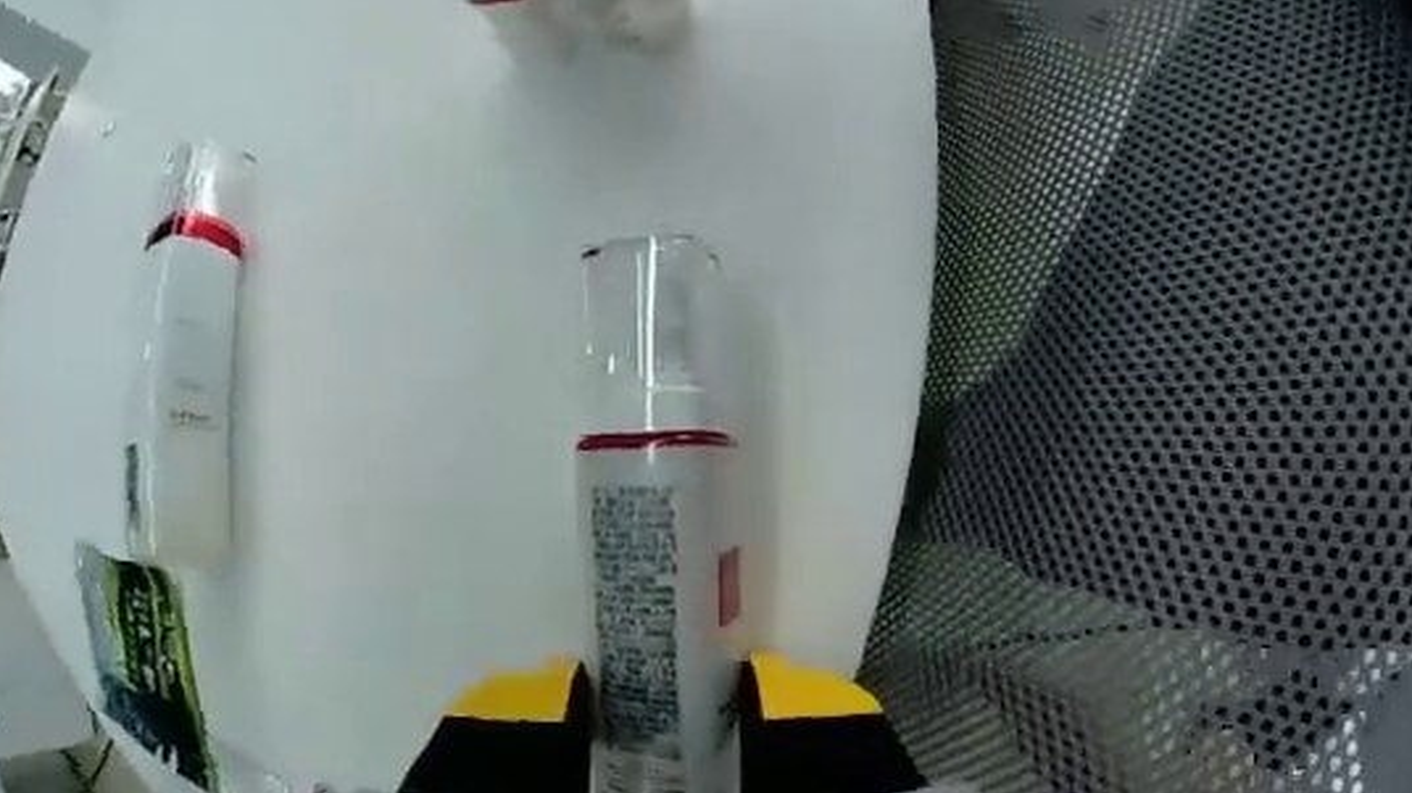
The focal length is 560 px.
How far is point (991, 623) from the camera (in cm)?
11.0
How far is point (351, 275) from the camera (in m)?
0.158
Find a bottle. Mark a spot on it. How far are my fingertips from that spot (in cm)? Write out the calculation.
Where the fingertips would meet: at (637, 622), depth ≈ 12.4 cm
Bottle: at (654, 454), depth ≈ 9.9 cm
Ahead = object depth − fingertip depth = 9.9 − 12.4 = -2.5 cm
Right of the fingertips ≈ 0.4 cm
Down from the fingertips ≈ -4.2 cm
Total distance = √(ahead² + right² + down²) = √((-2.5)² + 0.4² + (-4.2)²) = 4.9 cm
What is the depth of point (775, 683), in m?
0.090
